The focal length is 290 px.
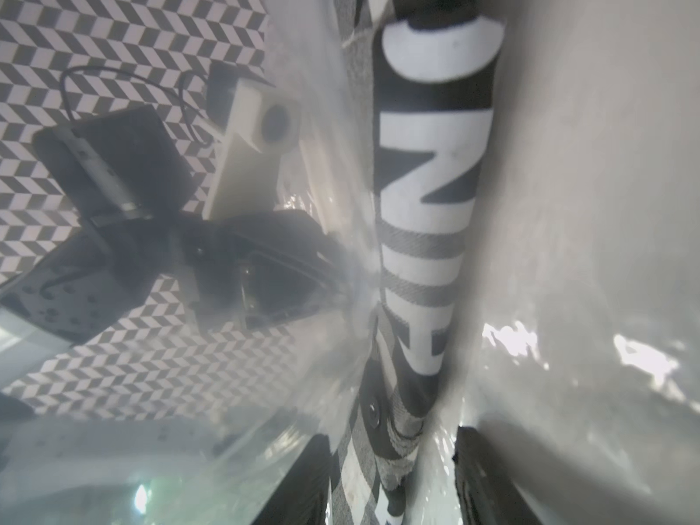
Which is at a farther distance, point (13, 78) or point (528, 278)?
point (13, 78)

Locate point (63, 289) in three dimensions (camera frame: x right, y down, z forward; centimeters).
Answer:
(-22.8, 2.0, 24.0)

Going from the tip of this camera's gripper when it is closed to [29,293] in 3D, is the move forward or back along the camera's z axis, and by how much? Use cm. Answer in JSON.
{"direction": "forward", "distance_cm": 14.8}

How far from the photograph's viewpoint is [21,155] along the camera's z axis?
399 mm

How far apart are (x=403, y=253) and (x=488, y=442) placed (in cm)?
5.3

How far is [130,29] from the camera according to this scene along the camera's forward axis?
44.7 cm

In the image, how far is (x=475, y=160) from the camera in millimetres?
62

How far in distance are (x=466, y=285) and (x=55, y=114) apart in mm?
622

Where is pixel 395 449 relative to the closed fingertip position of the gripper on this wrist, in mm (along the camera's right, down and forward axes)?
(11, 20, 27)

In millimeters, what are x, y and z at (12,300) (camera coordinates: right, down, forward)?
(-277, 29, 249)

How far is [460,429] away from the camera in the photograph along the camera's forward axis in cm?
8.5

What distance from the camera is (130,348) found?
0.575 m

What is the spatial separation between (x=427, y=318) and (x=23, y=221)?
0.532 metres

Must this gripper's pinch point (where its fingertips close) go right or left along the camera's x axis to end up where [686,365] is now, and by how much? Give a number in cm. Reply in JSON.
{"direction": "right", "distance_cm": 4.0}

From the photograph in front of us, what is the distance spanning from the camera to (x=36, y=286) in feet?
0.769

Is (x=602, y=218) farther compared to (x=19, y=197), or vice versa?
(x=19, y=197)

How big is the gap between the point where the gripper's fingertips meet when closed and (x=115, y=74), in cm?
59.6

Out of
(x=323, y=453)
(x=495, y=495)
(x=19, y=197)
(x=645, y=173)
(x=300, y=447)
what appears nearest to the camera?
(x=645, y=173)

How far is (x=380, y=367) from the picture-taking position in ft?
0.414

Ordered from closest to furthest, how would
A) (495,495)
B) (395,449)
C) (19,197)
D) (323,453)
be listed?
(495,495) < (323,453) < (395,449) < (19,197)

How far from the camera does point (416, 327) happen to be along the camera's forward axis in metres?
0.086

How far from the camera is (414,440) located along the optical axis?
0.114 metres

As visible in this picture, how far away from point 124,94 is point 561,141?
59.9 centimetres

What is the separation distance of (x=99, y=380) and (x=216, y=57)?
0.556 metres

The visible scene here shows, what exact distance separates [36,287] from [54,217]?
225 mm

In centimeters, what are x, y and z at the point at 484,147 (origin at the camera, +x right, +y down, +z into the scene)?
(2.9, -2.3, 6.3)

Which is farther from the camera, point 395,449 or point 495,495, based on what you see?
point 395,449
